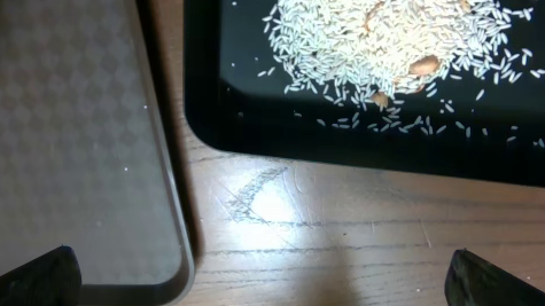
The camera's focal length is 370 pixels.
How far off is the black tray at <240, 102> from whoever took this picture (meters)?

0.246m

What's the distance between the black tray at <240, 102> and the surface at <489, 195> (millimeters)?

177mm

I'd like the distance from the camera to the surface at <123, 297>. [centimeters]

31.4cm

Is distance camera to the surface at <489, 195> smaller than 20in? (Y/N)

Y

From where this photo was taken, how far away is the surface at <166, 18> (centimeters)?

23.4cm

